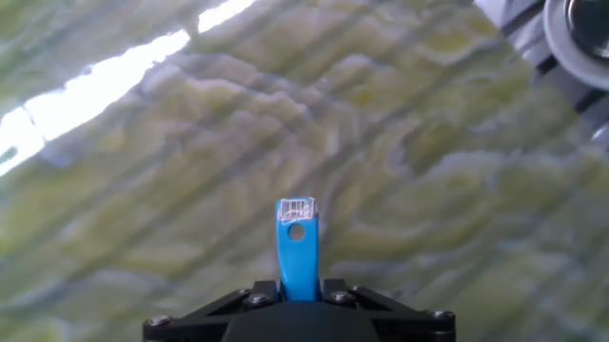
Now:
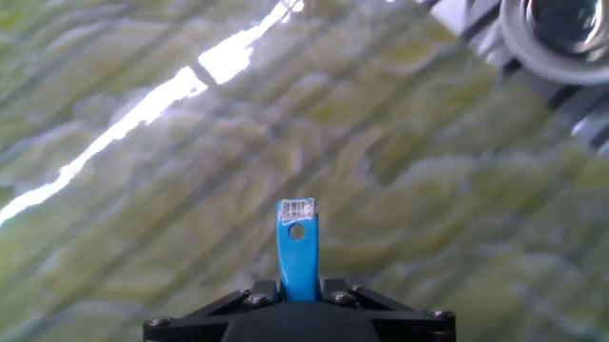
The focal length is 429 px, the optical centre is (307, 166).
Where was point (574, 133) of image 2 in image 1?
[594, 138]
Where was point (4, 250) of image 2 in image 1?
[20, 212]
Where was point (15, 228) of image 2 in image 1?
[33, 189]
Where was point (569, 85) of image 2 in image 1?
[596, 89]
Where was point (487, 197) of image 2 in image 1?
[512, 194]
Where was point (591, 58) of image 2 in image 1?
out of view
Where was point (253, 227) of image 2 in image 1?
hidden
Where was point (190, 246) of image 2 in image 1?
[222, 221]
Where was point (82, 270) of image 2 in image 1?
[107, 238]
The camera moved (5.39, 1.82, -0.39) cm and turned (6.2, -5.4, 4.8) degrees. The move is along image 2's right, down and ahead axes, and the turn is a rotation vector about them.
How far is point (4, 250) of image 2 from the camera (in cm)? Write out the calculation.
In image 1: (20, 212)
Lens distortion: small
With the camera's turn undone = (20, 212) rotated by (-6.2, 5.4, -4.8) degrees = (77, 277)
Shift in x = 77 - 4 = 73 px
Pixels from centre = 77 - 307 = -230 px
Depth = (focal length · move right - pixels from centre · move ahead) / shift = (429 · 5.39 - (-230) · (-0.39)) / 73 = (2312.31 - 89.7) / 73 = 2222.61 / 73 = 30.4 cm
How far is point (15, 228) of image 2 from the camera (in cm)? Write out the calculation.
In image 1: (33, 189)
Lens distortion: small
With the camera's turn undone = (33, 189) rotated by (-6.2, 5.4, -4.8) degrees = (88, 254)
Shift in x = 88 - 15 = 73 px
Pixels from centre = 88 - 307 = -219 px
Depth = (focal length · move right - pixels from centre · move ahead) / shift = (429 · 5.39 - (-219) · (-0.39)) / 73 = (2312.31 - 85.41) / 73 = 2226.9 / 73 = 30.5 cm
